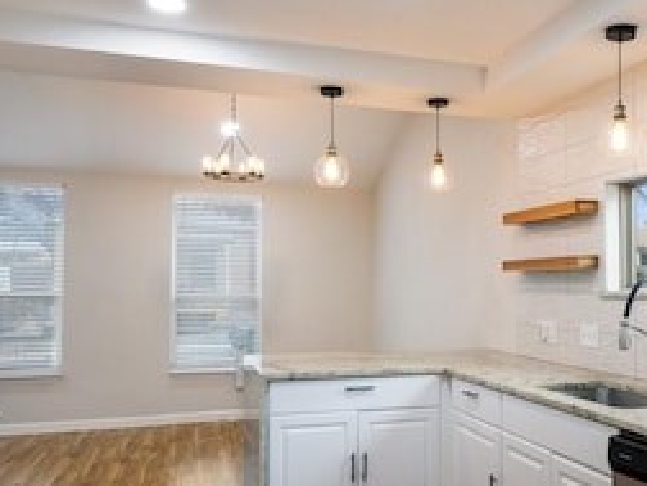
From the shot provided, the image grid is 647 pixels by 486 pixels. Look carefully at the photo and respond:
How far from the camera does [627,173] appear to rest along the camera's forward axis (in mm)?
3177

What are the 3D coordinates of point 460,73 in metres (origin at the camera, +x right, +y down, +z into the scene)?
(0.78, -0.92, 3.80)

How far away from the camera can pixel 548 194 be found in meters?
3.91

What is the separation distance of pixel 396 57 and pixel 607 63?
111cm

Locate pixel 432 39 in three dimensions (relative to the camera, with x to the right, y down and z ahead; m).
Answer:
(0.56, -0.99, 3.45)

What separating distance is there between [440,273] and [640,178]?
2.46 metres

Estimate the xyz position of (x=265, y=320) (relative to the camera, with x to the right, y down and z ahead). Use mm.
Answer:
(-526, 797, 7194)

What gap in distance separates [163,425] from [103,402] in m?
0.57

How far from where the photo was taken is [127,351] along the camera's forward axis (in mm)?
6890

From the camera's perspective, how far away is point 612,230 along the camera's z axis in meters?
3.32

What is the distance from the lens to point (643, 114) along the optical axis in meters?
3.06

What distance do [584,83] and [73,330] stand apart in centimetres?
517

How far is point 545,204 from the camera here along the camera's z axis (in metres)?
3.91

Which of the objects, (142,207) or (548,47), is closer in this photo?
(548,47)

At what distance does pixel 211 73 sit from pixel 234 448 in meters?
3.38

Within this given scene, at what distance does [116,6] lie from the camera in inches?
128

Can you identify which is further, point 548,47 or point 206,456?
point 206,456

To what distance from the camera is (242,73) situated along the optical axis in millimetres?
3655

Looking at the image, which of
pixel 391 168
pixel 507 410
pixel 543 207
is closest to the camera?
pixel 507 410

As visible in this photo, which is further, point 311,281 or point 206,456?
point 311,281

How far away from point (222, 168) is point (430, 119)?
1.73m

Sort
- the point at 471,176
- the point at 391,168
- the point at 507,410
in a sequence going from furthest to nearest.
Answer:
1. the point at 391,168
2. the point at 471,176
3. the point at 507,410

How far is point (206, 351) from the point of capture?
7.07 metres
